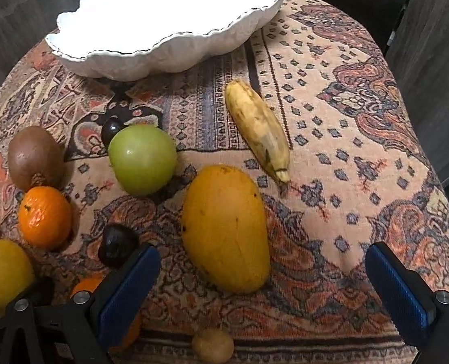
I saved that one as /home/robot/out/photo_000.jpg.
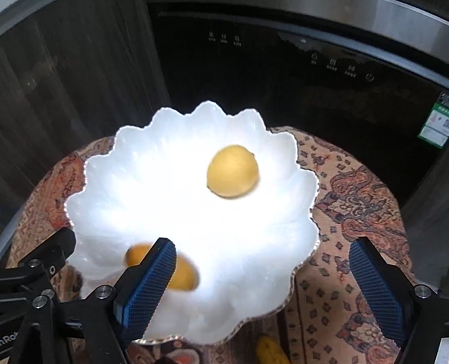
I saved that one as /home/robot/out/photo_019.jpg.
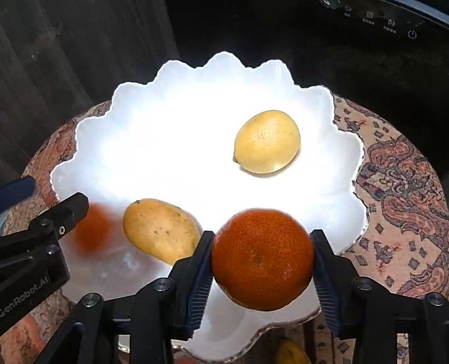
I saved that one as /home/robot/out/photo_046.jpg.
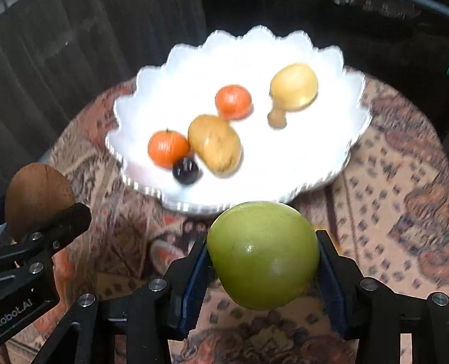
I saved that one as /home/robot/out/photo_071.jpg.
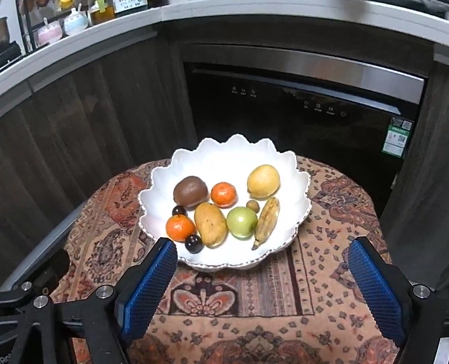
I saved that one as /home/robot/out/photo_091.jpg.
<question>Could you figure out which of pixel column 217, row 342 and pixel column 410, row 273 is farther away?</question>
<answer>pixel column 410, row 273</answer>
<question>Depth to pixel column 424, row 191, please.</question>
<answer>approx. 42.1 cm</answer>
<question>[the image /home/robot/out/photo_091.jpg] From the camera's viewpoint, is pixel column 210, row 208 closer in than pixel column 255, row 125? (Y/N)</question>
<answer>Y</answer>
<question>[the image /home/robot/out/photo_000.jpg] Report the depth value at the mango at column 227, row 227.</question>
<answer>approx. 12.8 cm</answer>
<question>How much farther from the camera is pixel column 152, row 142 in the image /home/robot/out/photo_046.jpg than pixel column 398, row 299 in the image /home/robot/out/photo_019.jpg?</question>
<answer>21.3 cm</answer>
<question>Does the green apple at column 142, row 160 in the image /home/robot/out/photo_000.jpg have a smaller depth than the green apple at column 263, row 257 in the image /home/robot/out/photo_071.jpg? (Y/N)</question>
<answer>N</answer>
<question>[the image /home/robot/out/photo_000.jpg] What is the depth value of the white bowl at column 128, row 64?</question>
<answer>approx. 17.4 cm</answer>
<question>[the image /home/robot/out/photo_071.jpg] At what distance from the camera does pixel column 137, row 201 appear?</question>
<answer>approx. 27.6 cm</answer>
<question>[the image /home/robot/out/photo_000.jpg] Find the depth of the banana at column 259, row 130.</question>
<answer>approx. 16.0 cm</answer>
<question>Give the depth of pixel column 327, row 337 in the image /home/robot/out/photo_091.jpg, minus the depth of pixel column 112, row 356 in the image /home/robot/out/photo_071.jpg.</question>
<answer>19.9 cm</answer>
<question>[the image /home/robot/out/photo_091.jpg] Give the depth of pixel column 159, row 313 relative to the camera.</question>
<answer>approx. 32.3 cm</answer>
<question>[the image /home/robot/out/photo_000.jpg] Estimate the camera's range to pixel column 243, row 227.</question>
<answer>approx. 12.9 cm</answer>
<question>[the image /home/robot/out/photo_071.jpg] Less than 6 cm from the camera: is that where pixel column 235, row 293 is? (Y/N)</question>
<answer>N</answer>
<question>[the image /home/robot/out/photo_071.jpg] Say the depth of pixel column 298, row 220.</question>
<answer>approx. 9.4 cm</answer>
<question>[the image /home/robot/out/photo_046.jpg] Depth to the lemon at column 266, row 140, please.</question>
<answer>approx. 20.5 cm</answer>
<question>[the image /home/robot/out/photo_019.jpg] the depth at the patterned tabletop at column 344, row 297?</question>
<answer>approx. 22.3 cm</answer>
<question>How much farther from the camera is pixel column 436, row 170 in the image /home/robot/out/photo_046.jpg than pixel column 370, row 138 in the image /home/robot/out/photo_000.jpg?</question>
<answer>11.7 cm</answer>
